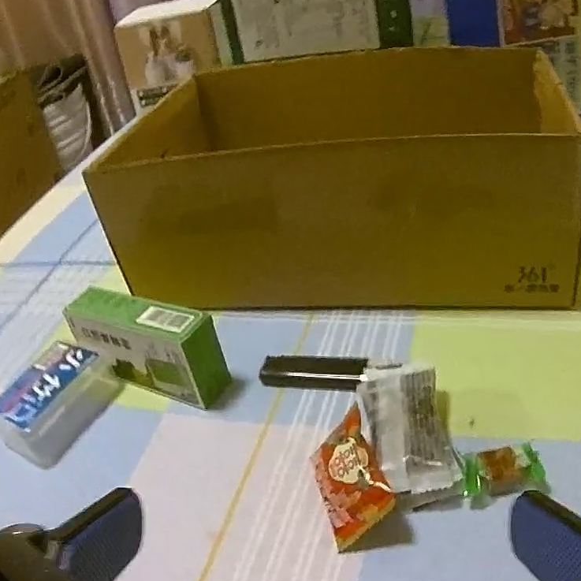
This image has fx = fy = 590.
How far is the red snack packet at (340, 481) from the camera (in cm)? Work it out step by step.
Physical span ~ 3.1 cm
Edges: (319, 490), (377, 467)
Span in the image = sqrt((377 - 319)**2 + (490 - 467)**2) = 62 px
Depth = focal length * physical span / span in the image = 590 * 3.1 / 62 = 29.5 cm
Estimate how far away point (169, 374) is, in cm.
35.9
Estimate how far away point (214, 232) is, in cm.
39.4
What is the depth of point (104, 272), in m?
0.522
